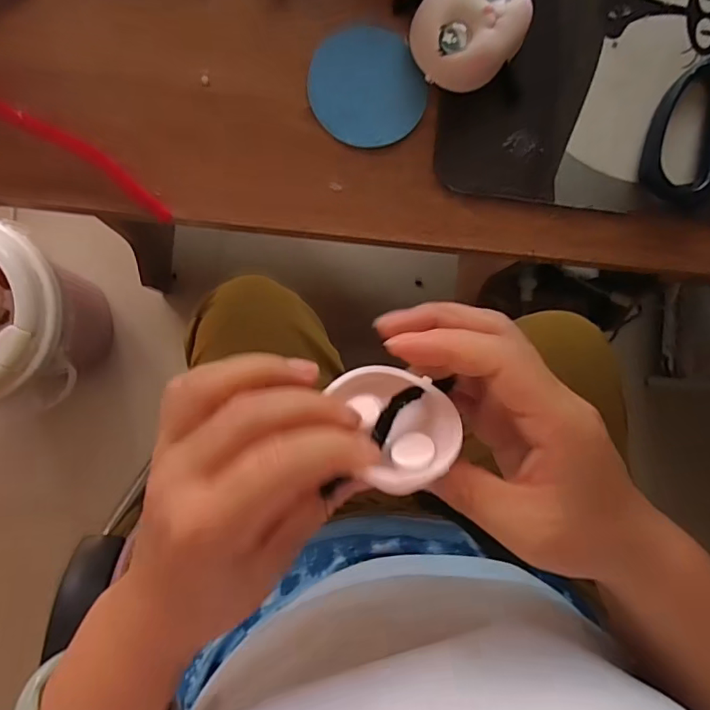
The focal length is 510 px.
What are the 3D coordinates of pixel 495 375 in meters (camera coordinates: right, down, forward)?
(0.053, 0.008, 0.192)

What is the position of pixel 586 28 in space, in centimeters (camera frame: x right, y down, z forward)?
(11.7, -16.5, 25.6)

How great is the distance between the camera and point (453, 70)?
9.33 inches

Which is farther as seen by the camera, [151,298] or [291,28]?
[151,298]

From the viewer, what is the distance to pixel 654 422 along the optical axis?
1.025 meters

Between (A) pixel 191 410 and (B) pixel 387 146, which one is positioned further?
(B) pixel 387 146

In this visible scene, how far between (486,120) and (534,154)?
0.029 m

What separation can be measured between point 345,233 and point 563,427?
5.35 inches

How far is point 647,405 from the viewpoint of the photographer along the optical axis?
1018 millimetres

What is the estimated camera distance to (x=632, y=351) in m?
1.004

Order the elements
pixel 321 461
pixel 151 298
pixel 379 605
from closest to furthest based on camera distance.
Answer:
pixel 321 461 → pixel 379 605 → pixel 151 298

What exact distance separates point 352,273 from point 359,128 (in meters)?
0.722

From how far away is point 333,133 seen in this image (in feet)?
0.807

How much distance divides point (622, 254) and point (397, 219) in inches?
4.59

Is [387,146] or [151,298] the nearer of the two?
[387,146]

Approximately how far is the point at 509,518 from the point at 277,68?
231mm

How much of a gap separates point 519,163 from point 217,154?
0.488 feet

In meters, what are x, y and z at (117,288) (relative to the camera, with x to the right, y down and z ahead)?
(-0.423, -0.119, 0.905)

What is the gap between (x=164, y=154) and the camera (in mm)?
240

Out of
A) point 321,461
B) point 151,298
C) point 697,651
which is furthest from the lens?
point 151,298

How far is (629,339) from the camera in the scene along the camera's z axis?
1.004 metres

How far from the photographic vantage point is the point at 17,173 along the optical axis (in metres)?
0.234

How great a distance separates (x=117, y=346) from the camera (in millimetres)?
923
